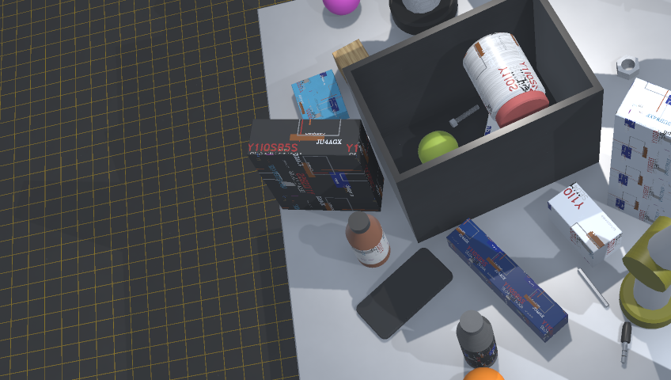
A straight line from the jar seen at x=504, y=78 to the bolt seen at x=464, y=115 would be 0.2m long.
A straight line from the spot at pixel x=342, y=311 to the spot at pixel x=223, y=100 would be 1.1m long.
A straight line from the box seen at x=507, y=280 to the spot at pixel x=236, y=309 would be 1.0m long.
